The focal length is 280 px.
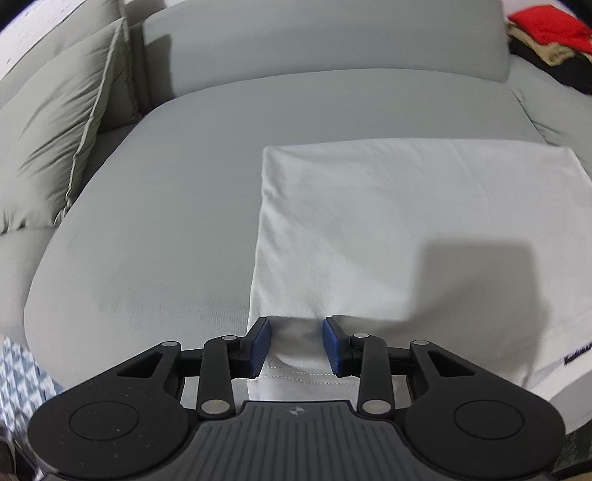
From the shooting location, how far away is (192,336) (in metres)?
0.180

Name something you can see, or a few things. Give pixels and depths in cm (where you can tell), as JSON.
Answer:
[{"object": "blue-and-white patterned cloth", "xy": [19, 374]}, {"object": "broad grey fabric sofa seat", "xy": [178, 207], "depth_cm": 26.4}]

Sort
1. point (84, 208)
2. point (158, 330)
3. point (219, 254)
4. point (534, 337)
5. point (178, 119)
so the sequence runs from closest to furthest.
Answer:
point (534, 337) < point (158, 330) < point (219, 254) < point (84, 208) < point (178, 119)

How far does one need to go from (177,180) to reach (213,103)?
0.220m

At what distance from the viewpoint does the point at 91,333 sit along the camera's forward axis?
0.192 m

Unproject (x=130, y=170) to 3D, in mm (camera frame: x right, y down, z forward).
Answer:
(-255, -133, 338)

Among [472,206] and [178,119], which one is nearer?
[472,206]

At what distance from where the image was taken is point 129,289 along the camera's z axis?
0.699 ft

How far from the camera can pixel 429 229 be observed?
0.187 m

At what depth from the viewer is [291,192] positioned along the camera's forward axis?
212 millimetres

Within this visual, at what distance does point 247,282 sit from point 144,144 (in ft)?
1.178

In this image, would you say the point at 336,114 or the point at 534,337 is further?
the point at 336,114

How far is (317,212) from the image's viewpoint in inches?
7.89

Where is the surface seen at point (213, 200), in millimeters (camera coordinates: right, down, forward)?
(-87, -59, 260)

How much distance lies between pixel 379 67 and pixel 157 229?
48.6 cm

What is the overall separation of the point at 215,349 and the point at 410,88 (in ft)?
1.483

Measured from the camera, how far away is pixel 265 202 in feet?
0.691

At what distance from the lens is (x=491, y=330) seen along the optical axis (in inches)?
5.82
